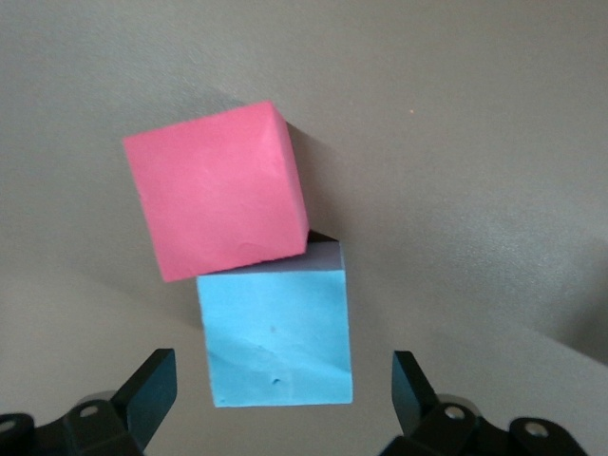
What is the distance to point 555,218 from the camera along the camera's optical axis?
199 mm

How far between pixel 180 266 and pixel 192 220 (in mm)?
20

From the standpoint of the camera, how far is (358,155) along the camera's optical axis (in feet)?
0.643

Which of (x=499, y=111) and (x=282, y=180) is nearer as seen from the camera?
(x=282, y=180)

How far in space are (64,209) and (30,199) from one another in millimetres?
19

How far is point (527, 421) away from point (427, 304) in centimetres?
11.3

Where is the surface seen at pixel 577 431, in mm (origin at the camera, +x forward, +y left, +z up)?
(221, -163, -121)

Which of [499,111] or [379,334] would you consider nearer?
[499,111]

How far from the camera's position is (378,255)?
20.5 cm

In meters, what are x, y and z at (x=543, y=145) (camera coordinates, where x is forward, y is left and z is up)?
(0.192, -0.125, 0.045)

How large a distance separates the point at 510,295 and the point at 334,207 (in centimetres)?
11.2

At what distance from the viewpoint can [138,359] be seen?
222mm

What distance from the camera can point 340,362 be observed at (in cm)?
15.3

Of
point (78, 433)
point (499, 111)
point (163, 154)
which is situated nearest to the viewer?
point (78, 433)

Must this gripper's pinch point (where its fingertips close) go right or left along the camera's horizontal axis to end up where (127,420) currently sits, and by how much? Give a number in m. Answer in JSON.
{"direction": "left", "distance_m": 0.045}

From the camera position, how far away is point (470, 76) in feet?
0.614

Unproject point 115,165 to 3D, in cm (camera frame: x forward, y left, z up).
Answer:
(20.1, 10.5, 3.6)

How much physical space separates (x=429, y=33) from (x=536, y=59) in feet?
0.183

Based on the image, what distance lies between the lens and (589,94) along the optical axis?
0.187m

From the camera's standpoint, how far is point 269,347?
153 millimetres

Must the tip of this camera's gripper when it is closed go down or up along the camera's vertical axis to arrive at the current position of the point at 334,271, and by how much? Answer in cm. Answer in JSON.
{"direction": "up", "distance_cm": 4.7}

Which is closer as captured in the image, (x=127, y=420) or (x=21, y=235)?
(x=127, y=420)

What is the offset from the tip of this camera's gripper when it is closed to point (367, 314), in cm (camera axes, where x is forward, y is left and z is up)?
(4.8, -4.5, 1.4)

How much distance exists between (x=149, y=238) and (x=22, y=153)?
8.3 cm

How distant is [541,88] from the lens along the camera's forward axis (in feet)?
0.614

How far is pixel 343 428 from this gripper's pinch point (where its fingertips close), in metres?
0.092

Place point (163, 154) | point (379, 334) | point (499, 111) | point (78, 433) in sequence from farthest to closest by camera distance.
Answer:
point (379, 334)
point (499, 111)
point (163, 154)
point (78, 433)
